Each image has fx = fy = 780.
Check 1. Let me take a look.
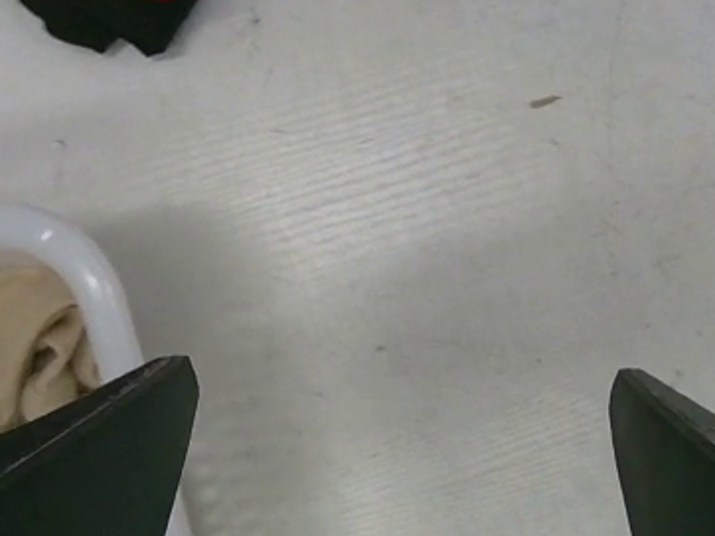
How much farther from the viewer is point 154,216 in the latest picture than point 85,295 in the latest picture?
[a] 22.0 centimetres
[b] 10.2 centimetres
[b] 10.2 centimetres
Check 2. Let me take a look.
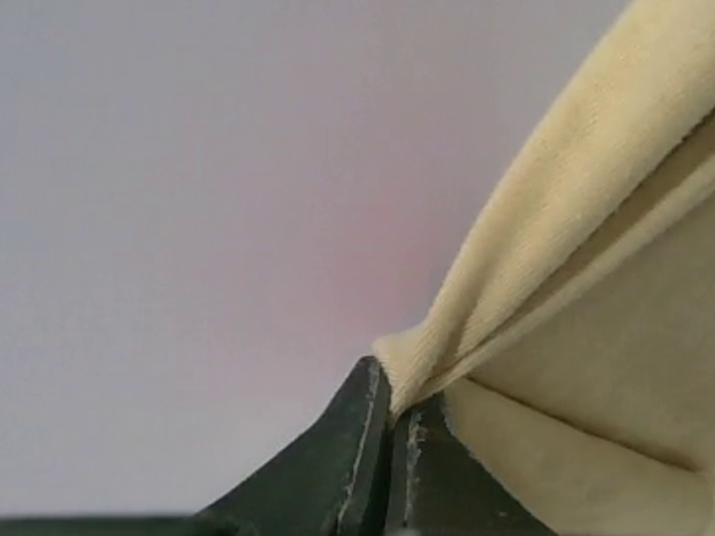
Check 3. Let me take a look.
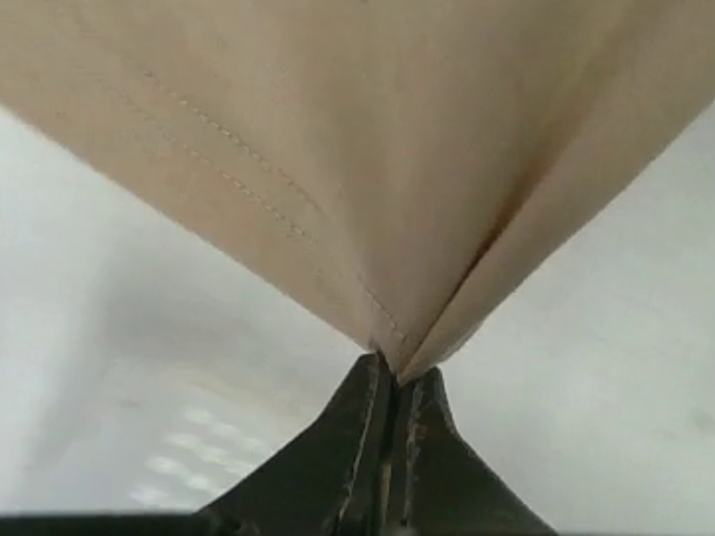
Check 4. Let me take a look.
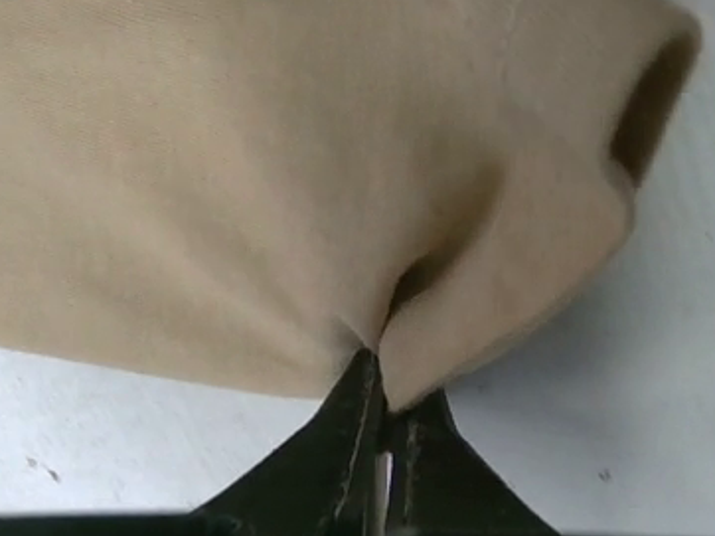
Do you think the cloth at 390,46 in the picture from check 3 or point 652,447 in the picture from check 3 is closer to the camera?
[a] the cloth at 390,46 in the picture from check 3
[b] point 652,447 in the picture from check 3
[a] the cloth at 390,46 in the picture from check 3
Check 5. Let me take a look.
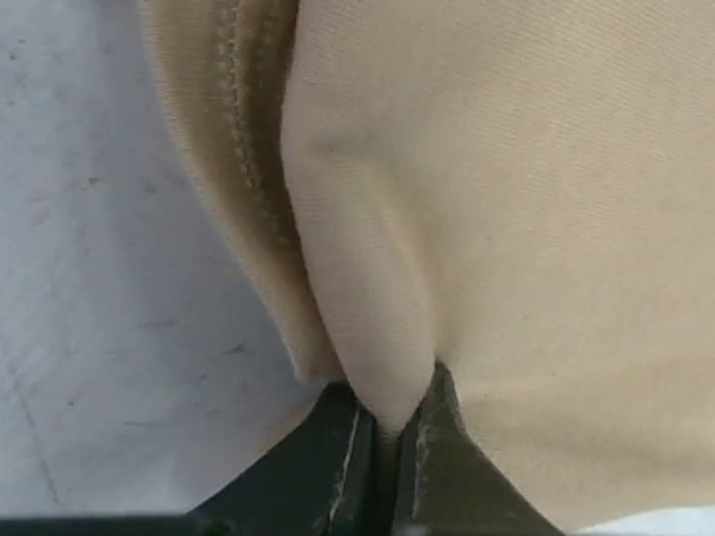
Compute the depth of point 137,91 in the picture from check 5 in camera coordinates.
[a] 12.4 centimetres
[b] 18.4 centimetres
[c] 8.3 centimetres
[a] 12.4 centimetres
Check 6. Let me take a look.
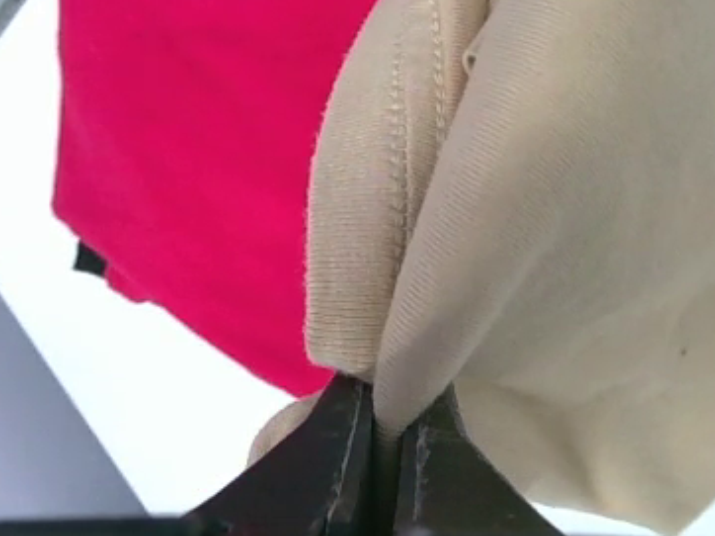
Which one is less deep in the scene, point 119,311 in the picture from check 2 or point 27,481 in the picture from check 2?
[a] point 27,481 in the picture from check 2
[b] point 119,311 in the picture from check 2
[b] point 119,311 in the picture from check 2
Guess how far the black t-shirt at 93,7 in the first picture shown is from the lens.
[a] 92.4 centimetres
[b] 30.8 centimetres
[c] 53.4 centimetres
[b] 30.8 centimetres
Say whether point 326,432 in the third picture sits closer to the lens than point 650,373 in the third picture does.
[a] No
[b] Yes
[b] Yes
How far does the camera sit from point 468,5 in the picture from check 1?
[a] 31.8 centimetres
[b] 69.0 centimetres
[a] 31.8 centimetres
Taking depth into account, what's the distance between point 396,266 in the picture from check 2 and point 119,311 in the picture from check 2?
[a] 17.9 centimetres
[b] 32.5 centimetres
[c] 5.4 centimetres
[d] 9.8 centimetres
[a] 17.9 centimetres
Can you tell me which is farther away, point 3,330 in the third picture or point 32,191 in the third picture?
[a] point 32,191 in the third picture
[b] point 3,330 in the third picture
[b] point 3,330 in the third picture
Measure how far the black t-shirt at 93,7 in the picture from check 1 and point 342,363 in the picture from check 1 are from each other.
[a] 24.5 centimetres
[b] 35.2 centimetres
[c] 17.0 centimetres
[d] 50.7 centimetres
[c] 17.0 centimetres
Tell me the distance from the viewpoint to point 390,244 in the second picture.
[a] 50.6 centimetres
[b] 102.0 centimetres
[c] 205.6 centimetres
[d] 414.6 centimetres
[a] 50.6 centimetres
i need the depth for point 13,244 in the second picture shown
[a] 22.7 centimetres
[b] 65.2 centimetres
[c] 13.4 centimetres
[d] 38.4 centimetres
[d] 38.4 centimetres
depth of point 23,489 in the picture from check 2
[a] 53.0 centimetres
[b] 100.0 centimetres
[a] 53.0 centimetres
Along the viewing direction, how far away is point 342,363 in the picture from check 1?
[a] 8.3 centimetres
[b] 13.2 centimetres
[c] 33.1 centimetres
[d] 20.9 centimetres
[c] 33.1 centimetres
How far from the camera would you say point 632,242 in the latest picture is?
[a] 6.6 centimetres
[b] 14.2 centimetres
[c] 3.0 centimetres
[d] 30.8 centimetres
[b] 14.2 centimetres
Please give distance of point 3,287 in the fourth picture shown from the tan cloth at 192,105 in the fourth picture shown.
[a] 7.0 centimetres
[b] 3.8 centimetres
[a] 7.0 centimetres
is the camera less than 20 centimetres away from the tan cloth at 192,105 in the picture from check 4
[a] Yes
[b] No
[a] Yes
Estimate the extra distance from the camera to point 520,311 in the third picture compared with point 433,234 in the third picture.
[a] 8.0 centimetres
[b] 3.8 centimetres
[b] 3.8 centimetres
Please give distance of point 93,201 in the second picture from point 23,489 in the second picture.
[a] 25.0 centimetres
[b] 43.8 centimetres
[a] 25.0 centimetres
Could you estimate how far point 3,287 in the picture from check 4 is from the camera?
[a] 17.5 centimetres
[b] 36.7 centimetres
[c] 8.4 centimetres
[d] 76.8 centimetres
[a] 17.5 centimetres
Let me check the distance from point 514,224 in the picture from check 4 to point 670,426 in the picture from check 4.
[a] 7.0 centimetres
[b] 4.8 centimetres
[b] 4.8 centimetres
